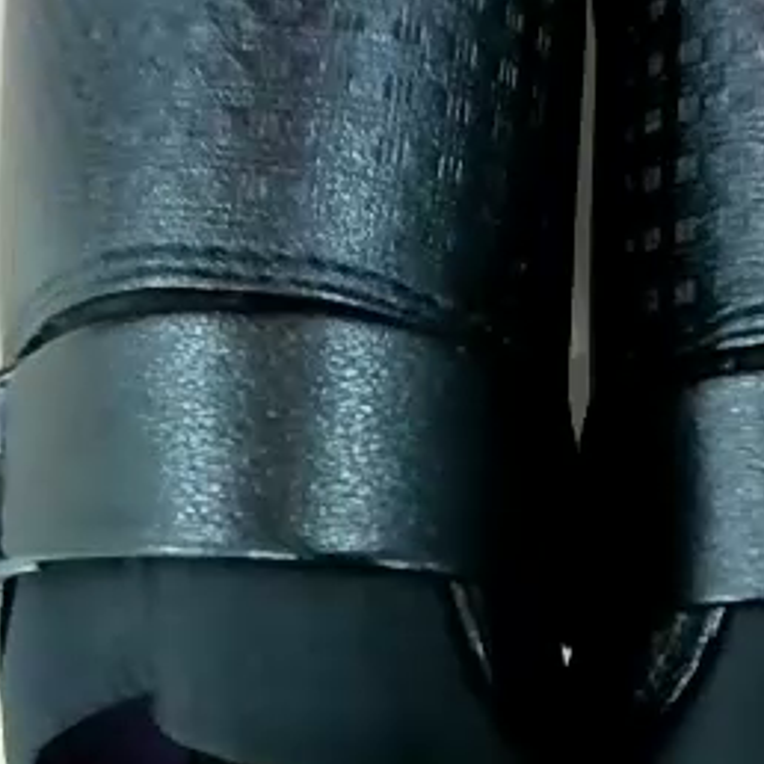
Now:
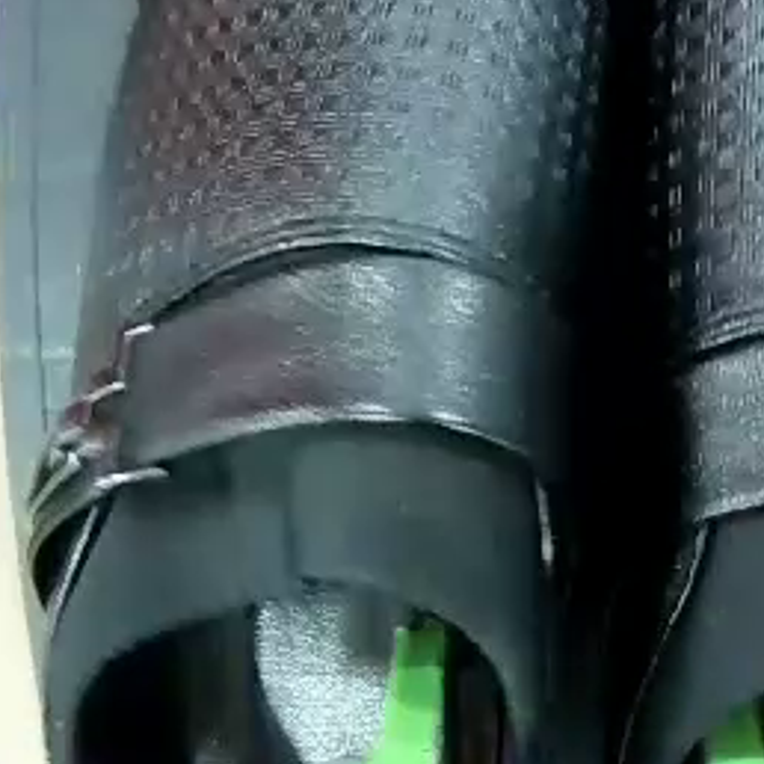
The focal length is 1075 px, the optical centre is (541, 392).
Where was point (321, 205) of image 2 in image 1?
moved
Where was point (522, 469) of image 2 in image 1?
moved
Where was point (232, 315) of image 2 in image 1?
moved
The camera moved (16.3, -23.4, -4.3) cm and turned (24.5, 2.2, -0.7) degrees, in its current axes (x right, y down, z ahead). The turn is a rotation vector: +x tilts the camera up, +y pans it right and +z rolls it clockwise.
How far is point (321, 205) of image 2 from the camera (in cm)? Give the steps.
Match in image 1: it moved, so can't triangulate
Depth by eye ≈ 11.6 cm
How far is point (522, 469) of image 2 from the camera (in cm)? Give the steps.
Match in image 1: it moved, so can't triangulate
Depth by eye ≈ 11.2 cm
